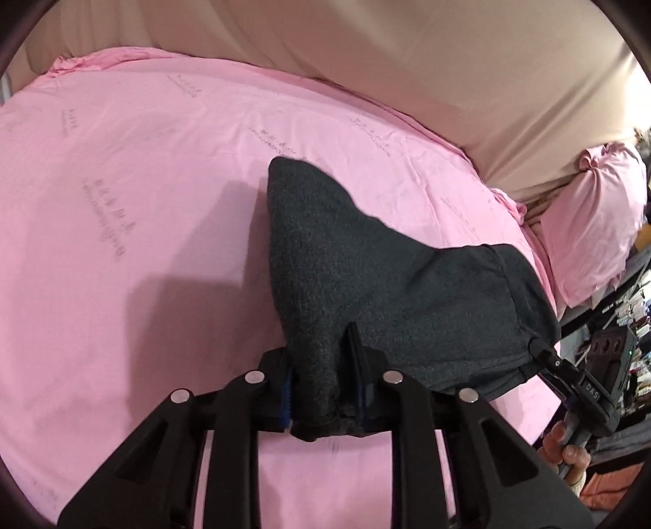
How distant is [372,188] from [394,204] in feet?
0.125

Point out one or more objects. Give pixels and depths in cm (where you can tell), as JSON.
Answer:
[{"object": "pink bed", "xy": [143, 183], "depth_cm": 17.9}, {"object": "folded dark pants", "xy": [366, 277]}]

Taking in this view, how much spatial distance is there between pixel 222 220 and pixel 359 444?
20.7cm

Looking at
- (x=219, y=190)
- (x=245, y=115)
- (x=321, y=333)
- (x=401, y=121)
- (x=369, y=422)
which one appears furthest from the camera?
(x=401, y=121)

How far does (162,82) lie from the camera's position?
0.863ft

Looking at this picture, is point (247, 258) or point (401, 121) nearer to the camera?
point (247, 258)

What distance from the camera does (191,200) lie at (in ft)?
0.643

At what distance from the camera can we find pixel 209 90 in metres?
0.295

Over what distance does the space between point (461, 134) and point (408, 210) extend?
349 millimetres

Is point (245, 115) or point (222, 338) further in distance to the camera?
point (245, 115)

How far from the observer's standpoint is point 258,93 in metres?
0.341

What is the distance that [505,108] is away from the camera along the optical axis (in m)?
0.349

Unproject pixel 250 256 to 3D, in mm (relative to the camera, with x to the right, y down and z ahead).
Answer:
(-59, -8, 194)

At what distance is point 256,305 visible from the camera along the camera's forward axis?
6.89 inches

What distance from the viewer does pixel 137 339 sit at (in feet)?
0.403

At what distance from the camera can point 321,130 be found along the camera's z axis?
34.8 centimetres

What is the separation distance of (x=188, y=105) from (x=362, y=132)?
0.294m

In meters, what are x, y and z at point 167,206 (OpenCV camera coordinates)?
(-0.135, -0.051, 0.181)
